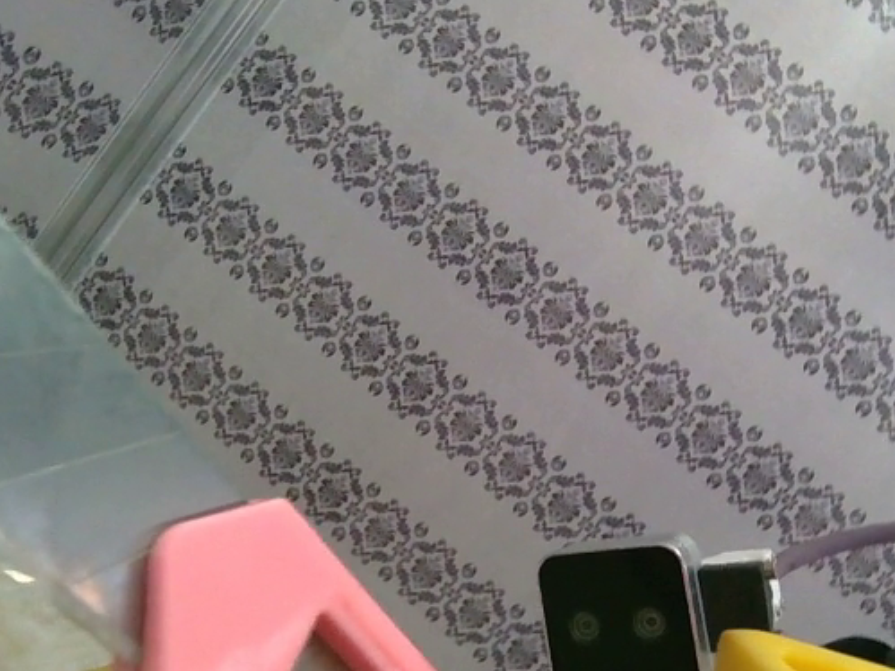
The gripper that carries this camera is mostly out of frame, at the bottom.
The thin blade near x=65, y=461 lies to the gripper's left.
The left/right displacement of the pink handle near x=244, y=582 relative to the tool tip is 2.3 cm to the left.
